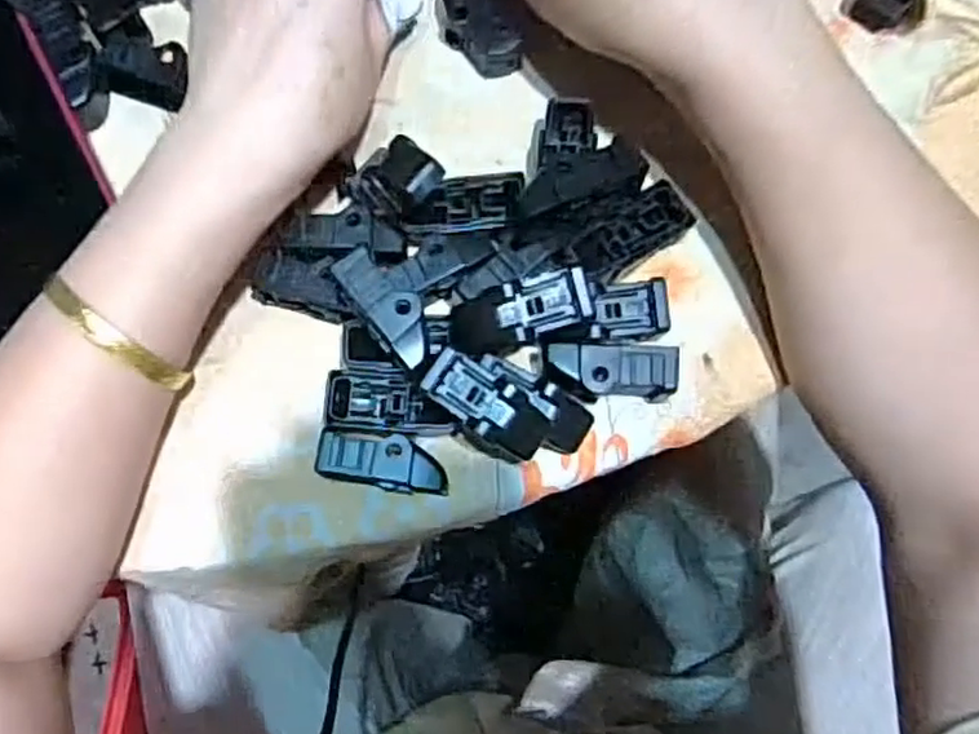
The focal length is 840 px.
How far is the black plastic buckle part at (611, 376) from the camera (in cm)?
31.2
